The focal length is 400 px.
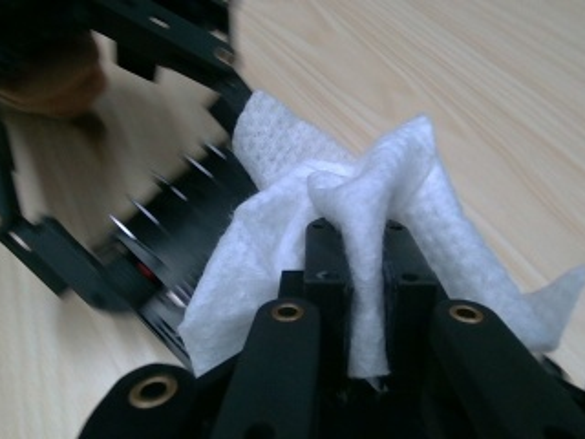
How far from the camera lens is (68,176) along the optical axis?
19.0 cm

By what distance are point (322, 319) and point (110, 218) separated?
0.134 meters

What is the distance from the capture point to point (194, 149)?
0.196 metres

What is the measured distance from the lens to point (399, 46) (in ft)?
0.787

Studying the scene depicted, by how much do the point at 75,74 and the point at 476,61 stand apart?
21.0cm

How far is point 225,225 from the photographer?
11.0 cm

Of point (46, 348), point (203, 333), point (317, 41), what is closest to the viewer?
point (203, 333)

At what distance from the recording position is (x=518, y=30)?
0.804 feet

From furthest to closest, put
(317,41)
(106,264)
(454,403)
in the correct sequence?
(317,41) > (106,264) > (454,403)

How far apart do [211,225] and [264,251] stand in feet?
0.081

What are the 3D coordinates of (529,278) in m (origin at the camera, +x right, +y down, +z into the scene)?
(0.091, 0.023, 0.148)

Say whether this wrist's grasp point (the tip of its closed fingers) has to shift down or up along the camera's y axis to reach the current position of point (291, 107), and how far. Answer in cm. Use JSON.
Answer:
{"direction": "up", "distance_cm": 6.6}

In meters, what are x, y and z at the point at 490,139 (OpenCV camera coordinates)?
(0.098, -0.039, 0.191)

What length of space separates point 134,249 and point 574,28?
0.292 m

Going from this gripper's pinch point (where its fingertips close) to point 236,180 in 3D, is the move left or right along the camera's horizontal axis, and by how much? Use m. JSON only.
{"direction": "left", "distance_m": 0.031}

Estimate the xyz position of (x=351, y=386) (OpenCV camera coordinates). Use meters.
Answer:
(0.011, 0.032, 0.076)

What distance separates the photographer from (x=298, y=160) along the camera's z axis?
10.5 cm

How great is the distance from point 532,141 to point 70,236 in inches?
7.93

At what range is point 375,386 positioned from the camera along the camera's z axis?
0.076 m

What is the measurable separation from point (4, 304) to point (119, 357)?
0.053 m

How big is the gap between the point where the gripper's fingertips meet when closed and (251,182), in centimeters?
3.1

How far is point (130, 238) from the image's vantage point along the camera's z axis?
0.399ft

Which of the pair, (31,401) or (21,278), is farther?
(21,278)

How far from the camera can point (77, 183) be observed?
187 millimetres

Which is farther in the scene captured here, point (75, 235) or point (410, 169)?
point (75, 235)

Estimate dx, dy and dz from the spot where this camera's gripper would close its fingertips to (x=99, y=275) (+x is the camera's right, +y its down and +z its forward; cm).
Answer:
(-7.0, 1.0, 0.5)

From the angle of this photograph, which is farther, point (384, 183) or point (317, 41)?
point (317, 41)
